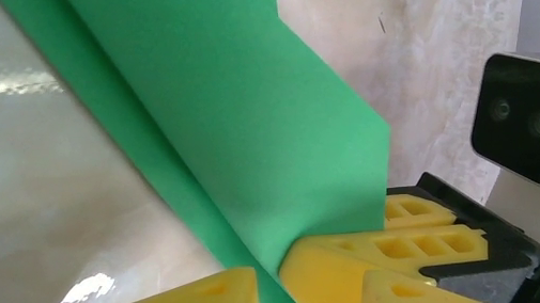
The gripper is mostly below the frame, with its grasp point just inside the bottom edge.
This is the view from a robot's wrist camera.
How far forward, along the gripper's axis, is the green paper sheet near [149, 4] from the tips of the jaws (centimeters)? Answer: 1.7 centimetres.
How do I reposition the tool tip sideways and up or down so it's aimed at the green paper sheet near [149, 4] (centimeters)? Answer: 3.2 centimetres left, then 5.9 centimetres up.
